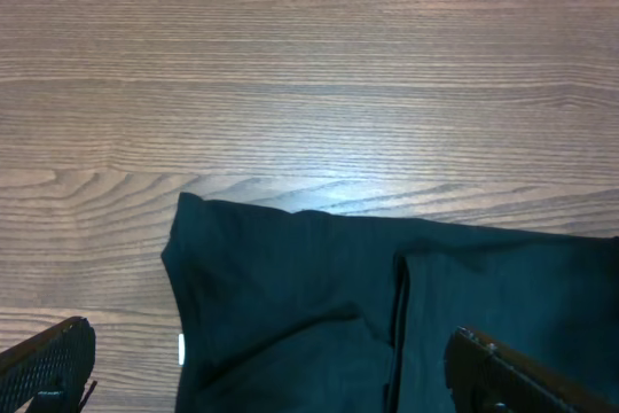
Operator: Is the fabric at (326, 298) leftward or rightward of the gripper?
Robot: right
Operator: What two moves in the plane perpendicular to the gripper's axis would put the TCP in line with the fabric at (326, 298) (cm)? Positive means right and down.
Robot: 4.6, 13.9
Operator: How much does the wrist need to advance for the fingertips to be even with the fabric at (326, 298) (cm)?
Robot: 18.3
